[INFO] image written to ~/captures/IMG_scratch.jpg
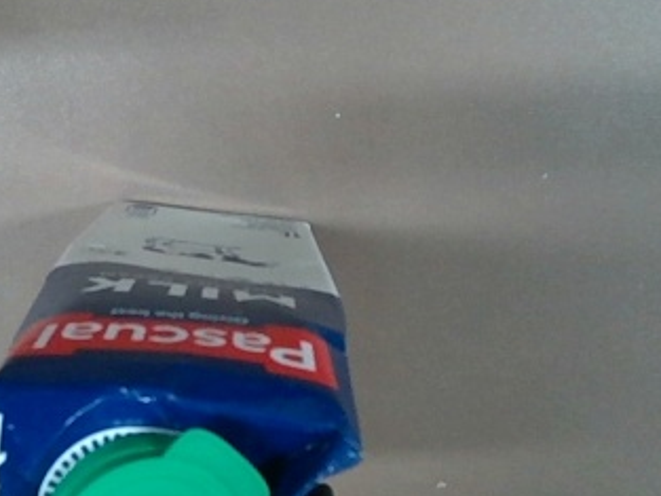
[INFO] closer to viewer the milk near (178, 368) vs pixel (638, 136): milk near (178, 368)
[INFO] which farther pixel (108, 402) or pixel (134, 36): pixel (134, 36)
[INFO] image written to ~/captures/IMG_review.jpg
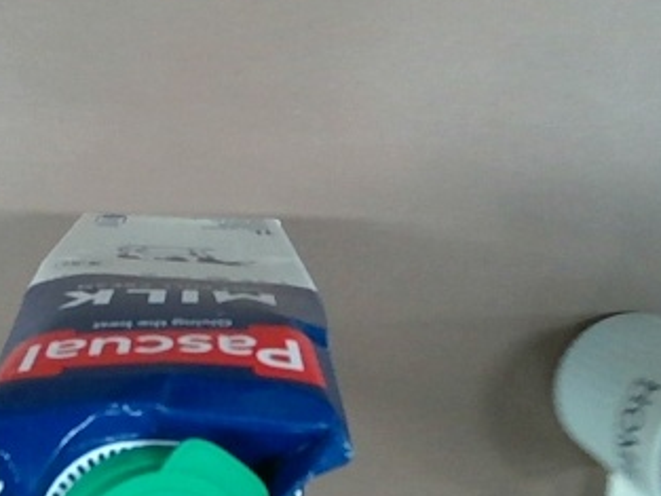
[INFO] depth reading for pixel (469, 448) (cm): 43.1
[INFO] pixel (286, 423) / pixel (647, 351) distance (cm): 29.6
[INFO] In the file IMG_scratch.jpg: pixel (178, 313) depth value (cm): 15.9
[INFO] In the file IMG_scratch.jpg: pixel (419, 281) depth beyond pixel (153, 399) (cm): 19.7
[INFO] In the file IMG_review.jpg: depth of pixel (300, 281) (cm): 20.1
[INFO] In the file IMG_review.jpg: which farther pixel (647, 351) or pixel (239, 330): pixel (647, 351)
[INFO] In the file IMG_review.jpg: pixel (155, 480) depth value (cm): 11.5
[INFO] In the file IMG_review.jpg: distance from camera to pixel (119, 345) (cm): 13.6
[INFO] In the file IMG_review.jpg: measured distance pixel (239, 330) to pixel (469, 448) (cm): 30.6
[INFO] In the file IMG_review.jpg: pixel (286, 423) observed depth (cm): 12.6
